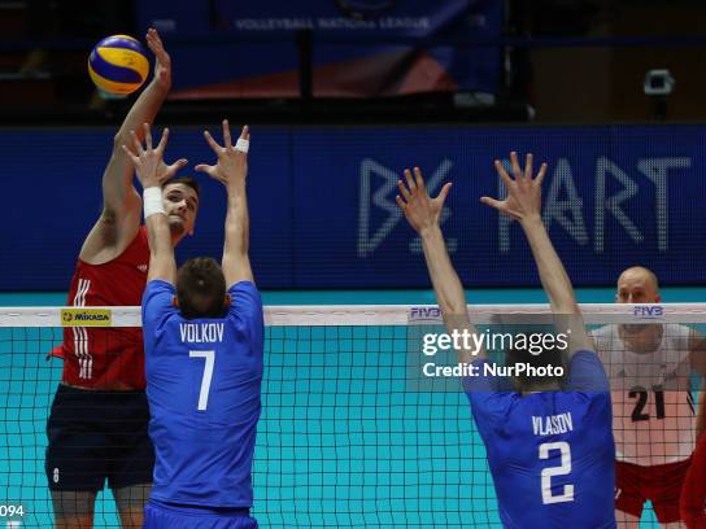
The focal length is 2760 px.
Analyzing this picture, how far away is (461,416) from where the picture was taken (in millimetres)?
24538

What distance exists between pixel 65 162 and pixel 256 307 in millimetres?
24945

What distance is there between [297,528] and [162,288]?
5.42 meters

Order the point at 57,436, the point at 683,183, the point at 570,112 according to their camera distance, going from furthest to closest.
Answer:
the point at 570,112
the point at 683,183
the point at 57,436

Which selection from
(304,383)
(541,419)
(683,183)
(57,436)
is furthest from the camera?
(683,183)

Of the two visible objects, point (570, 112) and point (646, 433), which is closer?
point (646, 433)

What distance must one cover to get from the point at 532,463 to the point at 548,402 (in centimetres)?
25

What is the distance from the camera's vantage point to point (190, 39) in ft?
124

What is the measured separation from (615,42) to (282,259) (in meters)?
5.46

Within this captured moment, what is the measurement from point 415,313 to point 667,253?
868 inches

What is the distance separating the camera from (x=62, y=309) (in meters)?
14.6

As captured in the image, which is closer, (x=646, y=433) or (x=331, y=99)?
(x=646, y=433)

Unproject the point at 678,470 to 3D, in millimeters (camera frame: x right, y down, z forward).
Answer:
(1840, 1164, 15621)

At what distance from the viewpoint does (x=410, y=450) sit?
2203 centimetres

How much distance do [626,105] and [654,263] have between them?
12.5 metres

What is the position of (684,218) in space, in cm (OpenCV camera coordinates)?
(438, -61, 3646)

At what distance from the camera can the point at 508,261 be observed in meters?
36.7

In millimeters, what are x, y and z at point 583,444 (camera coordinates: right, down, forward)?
(919, 717, 11014)

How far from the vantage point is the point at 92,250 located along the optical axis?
15281 millimetres

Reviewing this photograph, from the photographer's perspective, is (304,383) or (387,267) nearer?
(304,383)

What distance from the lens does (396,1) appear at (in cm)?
4069

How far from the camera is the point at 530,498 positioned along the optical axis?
36.2ft

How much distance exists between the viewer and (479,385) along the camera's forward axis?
11175mm
